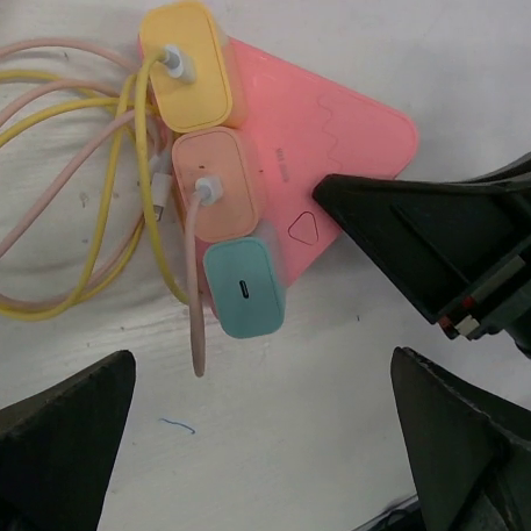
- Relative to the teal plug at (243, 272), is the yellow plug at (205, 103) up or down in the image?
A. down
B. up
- B. up
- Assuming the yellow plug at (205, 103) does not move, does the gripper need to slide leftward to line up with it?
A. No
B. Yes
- B. Yes
